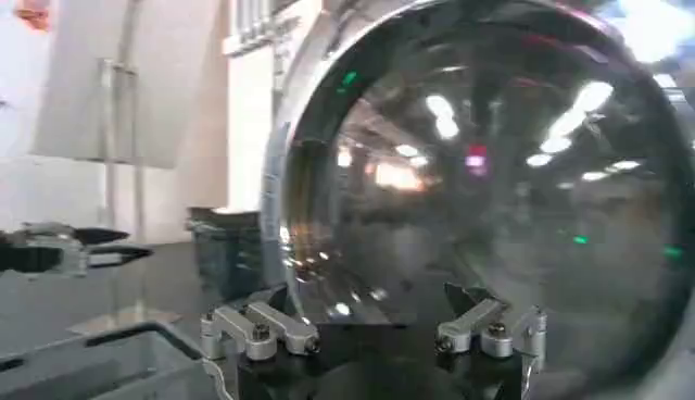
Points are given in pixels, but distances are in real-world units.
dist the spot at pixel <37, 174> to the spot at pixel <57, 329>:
191 cm
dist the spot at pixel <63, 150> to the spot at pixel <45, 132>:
8 cm
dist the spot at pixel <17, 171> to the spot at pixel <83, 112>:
197 cm
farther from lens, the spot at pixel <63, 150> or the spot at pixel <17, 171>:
the spot at pixel <17, 171>
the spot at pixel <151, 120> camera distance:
154 cm
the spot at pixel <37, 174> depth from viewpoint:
269 cm
